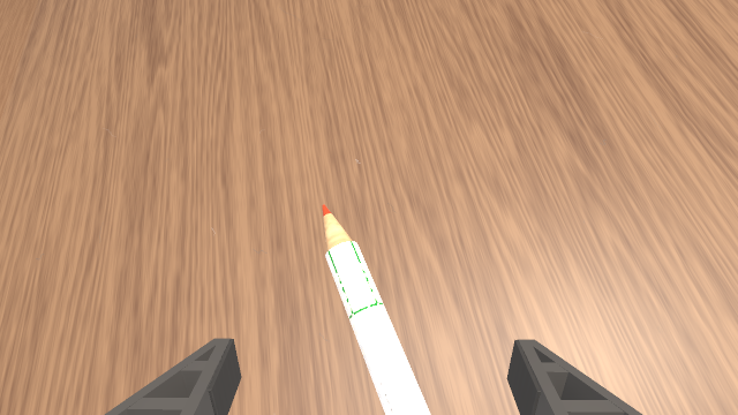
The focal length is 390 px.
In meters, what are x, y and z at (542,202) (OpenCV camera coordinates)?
(0.087, -0.003, 0.197)

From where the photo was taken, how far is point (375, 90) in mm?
239

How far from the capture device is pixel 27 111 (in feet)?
0.842

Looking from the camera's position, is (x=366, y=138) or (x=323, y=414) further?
(x=366, y=138)

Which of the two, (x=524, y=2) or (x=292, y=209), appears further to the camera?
(x=524, y=2)

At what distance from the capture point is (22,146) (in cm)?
24.3

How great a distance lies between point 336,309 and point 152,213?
0.378ft

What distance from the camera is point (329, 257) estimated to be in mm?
180

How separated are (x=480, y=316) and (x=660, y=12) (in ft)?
0.753

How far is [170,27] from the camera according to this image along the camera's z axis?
0.282 metres

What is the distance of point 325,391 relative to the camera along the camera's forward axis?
0.548ft

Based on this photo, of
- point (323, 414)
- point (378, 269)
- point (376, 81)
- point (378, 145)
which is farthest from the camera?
point (376, 81)

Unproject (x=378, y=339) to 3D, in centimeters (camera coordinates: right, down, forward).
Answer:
(0.4, 5.3, 15.9)

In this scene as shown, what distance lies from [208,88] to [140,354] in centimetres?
16.1

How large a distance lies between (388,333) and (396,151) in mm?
101

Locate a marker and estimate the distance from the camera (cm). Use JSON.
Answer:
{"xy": [371, 324], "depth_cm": 16.2}

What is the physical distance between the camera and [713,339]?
0.163 meters

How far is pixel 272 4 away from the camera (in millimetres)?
284
